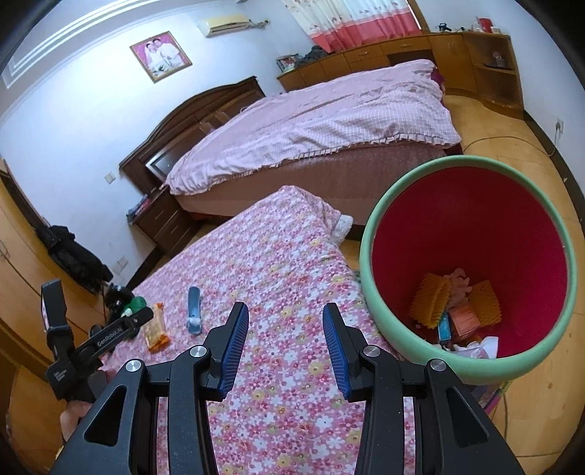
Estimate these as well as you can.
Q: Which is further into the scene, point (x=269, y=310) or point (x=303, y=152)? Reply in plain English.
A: Point (x=303, y=152) is deeper.
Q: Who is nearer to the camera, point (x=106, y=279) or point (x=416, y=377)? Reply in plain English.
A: Point (x=416, y=377), I think.
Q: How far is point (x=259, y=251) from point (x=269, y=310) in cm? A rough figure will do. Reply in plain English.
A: Roughly 10cm.
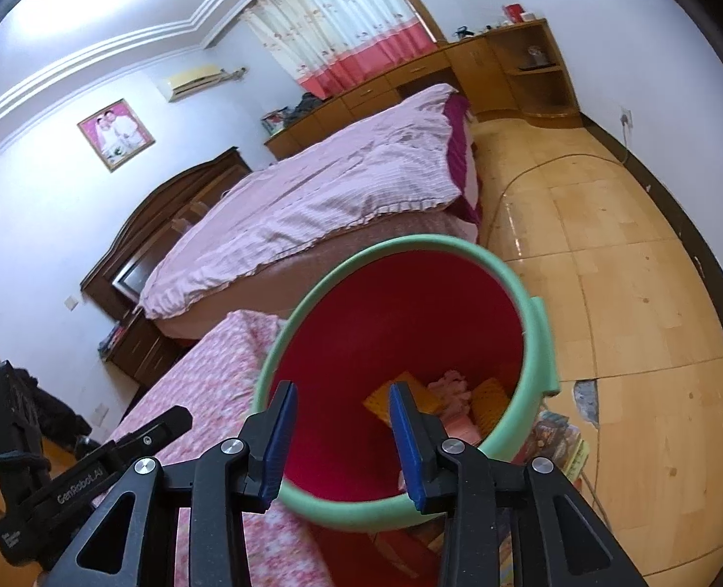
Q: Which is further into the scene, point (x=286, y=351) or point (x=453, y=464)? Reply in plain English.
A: Point (x=286, y=351) is deeper.
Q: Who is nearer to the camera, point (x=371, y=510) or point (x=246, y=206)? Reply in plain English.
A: Point (x=371, y=510), I think.
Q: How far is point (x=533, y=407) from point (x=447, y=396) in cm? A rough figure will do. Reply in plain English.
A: Roughly 26cm.
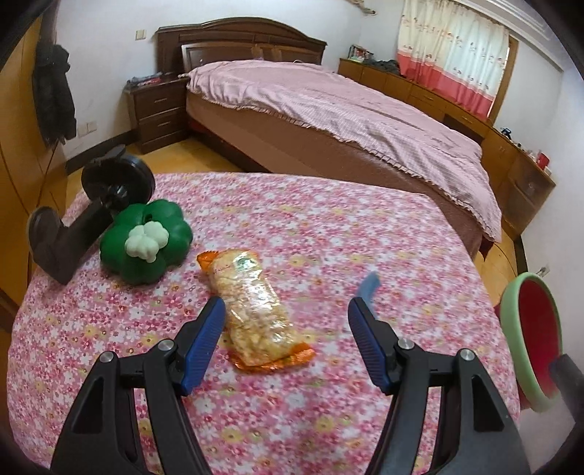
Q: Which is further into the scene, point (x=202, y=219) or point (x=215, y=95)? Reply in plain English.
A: Point (x=215, y=95) is deeper.
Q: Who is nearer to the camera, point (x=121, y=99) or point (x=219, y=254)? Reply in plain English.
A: Point (x=219, y=254), I think.
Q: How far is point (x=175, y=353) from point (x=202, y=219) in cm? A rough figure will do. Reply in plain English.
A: Roughly 17cm.
